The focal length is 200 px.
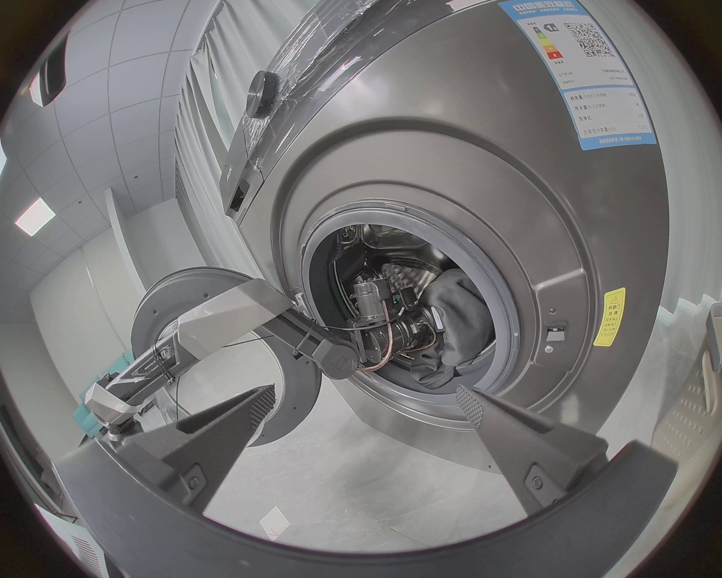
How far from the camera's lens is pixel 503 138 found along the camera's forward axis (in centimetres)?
8.6

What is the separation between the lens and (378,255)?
59.2 centimetres

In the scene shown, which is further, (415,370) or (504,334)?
(415,370)

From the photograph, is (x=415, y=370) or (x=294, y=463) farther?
(x=294, y=463)

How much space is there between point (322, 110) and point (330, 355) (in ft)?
0.928

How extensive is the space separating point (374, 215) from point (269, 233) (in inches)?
8.71

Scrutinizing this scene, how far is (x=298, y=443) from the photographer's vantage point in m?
0.629

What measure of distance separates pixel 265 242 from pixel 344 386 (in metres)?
0.400

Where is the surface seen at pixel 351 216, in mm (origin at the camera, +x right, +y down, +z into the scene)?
(-10, -75, 194)

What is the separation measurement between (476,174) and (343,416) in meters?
0.844

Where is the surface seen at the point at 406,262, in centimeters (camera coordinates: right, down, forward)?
(12.7, -7.3, 54.1)

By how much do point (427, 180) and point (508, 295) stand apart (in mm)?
113

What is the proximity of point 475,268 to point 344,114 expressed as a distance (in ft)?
0.560

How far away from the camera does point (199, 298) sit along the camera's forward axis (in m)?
0.303

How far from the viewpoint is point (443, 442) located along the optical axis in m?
0.336

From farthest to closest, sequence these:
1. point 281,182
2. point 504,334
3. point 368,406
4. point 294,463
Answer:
1. point 294,463
2. point 368,406
3. point 281,182
4. point 504,334

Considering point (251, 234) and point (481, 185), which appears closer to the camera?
point (481, 185)

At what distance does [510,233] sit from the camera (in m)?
0.118

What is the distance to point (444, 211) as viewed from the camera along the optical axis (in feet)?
0.468

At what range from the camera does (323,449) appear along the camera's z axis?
57.1 centimetres

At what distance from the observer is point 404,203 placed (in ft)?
0.512

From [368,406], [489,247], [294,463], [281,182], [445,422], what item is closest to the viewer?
[489,247]

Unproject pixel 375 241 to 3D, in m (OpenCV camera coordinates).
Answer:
(0.042, -0.140, 0.573)
